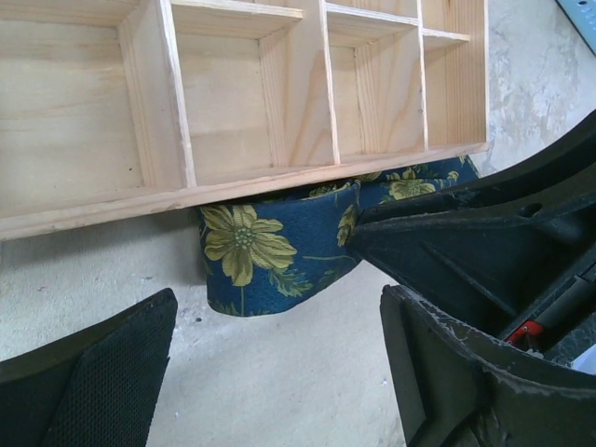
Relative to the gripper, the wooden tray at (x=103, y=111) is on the left.
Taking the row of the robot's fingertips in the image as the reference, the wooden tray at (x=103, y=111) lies above it.
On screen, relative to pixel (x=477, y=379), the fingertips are higher.
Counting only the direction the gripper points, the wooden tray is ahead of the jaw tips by 7.7cm.
